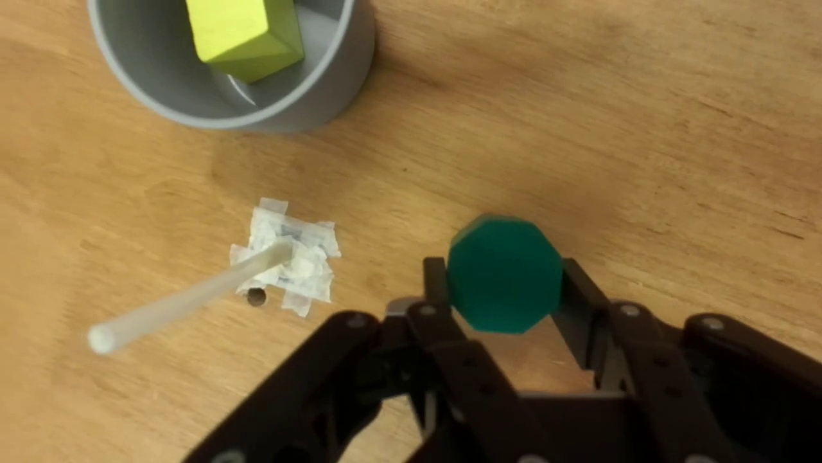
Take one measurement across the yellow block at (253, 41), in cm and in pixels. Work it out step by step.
Actual size ≈ 4.2 cm
Edges: (193, 41), (302, 41)
Apparent size = 302 - 193 = 109 px
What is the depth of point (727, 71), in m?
0.18
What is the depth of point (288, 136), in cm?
20.4
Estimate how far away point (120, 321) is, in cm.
11.5
